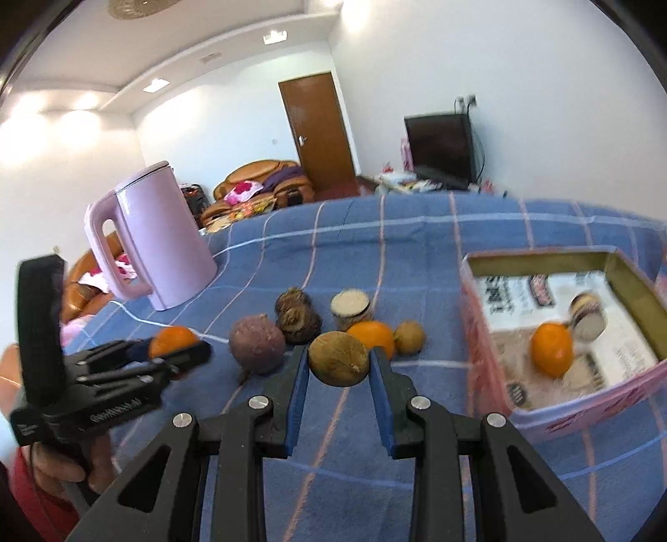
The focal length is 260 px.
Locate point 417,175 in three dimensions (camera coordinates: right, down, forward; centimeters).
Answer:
(64.9, -89.8, 185.4)

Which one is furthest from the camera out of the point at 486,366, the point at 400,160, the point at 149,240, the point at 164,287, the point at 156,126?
the point at 156,126

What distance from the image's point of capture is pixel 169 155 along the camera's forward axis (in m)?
3.216

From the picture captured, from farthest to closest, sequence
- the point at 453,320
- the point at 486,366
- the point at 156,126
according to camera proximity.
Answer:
1. the point at 156,126
2. the point at 453,320
3. the point at 486,366

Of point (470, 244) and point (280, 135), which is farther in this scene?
point (280, 135)

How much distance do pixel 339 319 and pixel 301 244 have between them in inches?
6.33

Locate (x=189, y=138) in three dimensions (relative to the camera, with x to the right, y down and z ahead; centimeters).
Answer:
(-241.2, -244.8, 318.7)

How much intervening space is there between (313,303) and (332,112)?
434.9 cm

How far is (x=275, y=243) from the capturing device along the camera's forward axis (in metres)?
0.361

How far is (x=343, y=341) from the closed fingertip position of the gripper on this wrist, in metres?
0.021

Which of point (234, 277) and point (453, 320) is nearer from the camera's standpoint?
point (453, 320)

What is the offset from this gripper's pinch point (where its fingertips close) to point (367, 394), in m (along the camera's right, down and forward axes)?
(0.021, 0.038, 0.039)

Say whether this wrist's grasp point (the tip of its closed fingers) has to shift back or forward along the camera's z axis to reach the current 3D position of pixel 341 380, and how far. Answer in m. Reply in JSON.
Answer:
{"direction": "back", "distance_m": 0.020}

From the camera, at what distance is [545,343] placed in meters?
0.128

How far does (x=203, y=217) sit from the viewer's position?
2.967 meters

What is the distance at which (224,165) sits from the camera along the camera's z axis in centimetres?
357.0

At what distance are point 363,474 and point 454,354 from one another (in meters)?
0.111

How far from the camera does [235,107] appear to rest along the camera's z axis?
3.143m

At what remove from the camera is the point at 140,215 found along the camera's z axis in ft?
0.896

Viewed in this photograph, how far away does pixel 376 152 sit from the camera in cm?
296.8

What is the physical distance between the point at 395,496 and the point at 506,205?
30.4cm

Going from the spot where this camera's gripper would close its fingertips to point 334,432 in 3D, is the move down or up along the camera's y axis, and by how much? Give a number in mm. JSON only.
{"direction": "down", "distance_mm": 58}

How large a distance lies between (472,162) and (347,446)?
1.548 metres

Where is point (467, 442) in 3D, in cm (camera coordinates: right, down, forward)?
(4.0, 4.7, 6.0)

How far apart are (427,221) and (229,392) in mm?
270

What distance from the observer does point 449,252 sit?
261 millimetres
